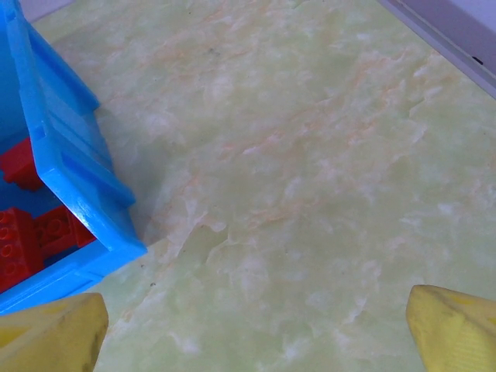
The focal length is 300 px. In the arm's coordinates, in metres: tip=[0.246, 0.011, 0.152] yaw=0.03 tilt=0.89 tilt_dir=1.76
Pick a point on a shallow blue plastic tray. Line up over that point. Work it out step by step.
Shallow blue plastic tray: pixel (42, 101)
Spot straight below the gripper: (292, 317)
Error right in the image ≈ -0.148 m
Error up in the image ≈ 0.133 m
Image right, in the arm's axes = (cos(yaw), sin(yaw)) = (cos(0.03), sin(0.03)) = (1.000, 0.030)
Image up, in the arm's axes = (-sin(yaw), cos(yaw)) = (-0.030, 1.000)
Move = error right × image right + error up × image up = -0.148 × (1.000, 0.030) + 0.133 × (-0.030, 1.000) = (-0.152, 0.129) m
New position = tip + move = (0.246, 0.011) + (-0.152, 0.129) = (0.094, 0.140) m
Distance to move = √((-0.152)² + 0.129²) = 0.199 m
Lined up already (within 0.02 m)? 0.199 ≥ 0.02, so no
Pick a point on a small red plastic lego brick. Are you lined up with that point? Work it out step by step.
Small red plastic lego brick: pixel (18, 167)
Spot straight below the gripper: (292, 317)
Error right in the image ≈ -0.241 m
Error up in the image ≈ 0.131 m
Image right, in the arm's axes = (cos(yaw), sin(yaw)) = (cos(0.03), sin(0.03)) = (1.000, 0.030)
Image up, in the arm's axes = (-sin(yaw), cos(yaw)) = (-0.030, 1.000)
Move = error right × image right + error up × image up = -0.241 × (1.000, 0.030) + 0.131 × (-0.030, 1.000) = (-0.245, 0.124) m
New position = tip + move = (0.246, 0.011) + (-0.245, 0.124) = (0.001, 0.135) m
Distance to move = √((-0.245)² + 0.124²) = 0.275 m
Lined up (within 0.02 m)? 0.275 ≥ 0.02, so no
